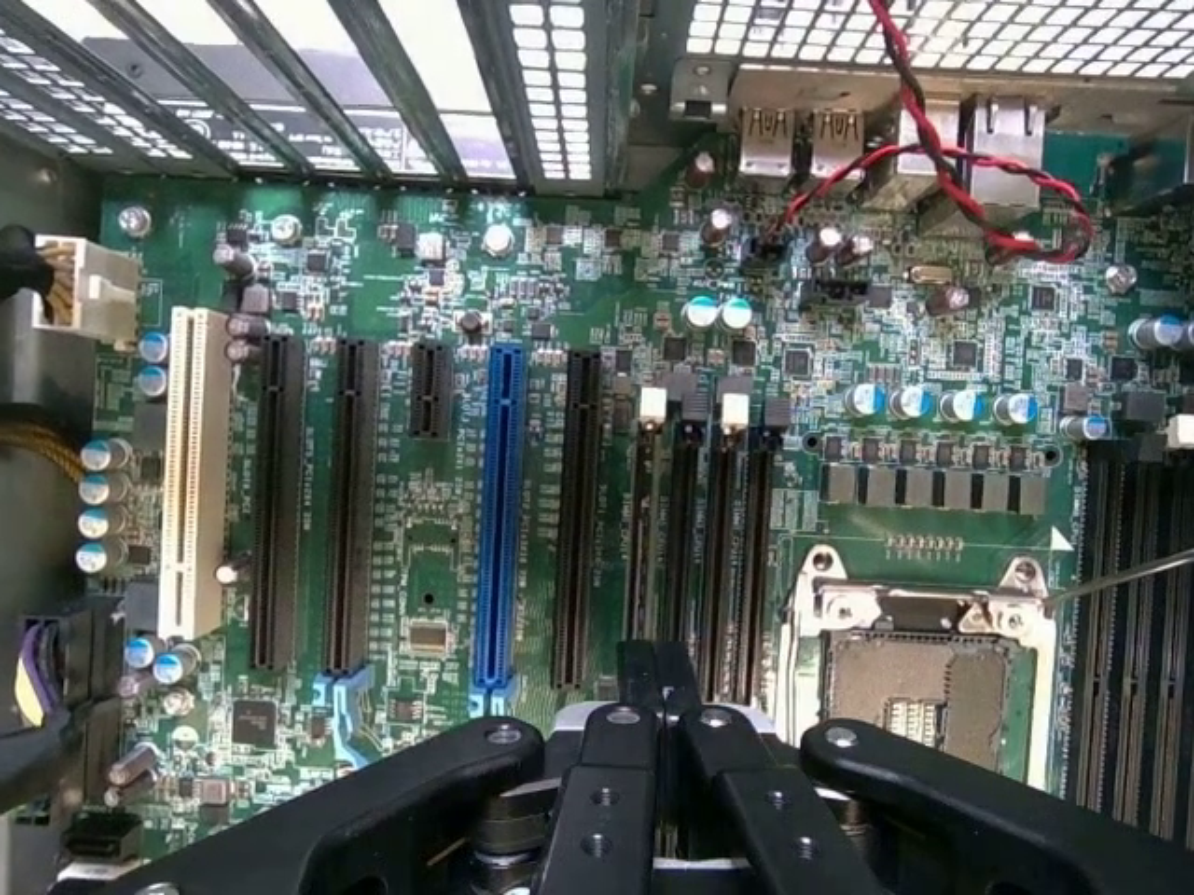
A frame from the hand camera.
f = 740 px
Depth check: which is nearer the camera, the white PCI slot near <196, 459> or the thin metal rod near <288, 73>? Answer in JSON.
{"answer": "thin metal rod"}
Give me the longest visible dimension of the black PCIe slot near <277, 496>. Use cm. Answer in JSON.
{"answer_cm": 8.8}
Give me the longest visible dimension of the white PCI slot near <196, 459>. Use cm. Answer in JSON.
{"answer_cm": 8.5}
